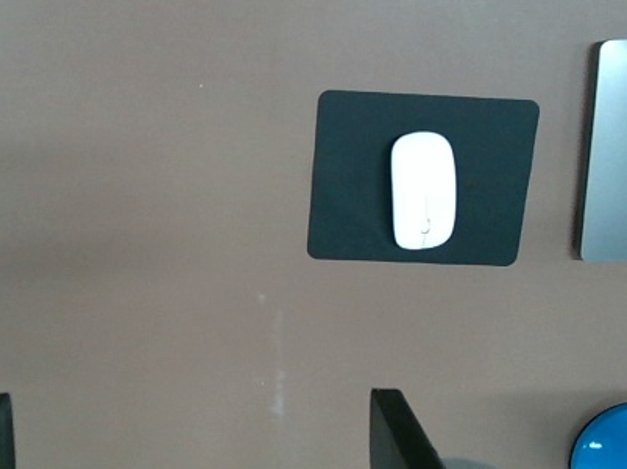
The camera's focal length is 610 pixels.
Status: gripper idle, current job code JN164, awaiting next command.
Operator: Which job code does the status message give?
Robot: JN164
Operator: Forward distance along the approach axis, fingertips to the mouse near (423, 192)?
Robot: 39.0 centimeters.
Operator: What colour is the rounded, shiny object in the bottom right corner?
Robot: Bright blue
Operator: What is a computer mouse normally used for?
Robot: It is used to move a pointer and click on things on a computer screen.
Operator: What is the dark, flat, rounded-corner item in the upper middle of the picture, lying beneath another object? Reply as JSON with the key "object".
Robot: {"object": "mouse pad"}
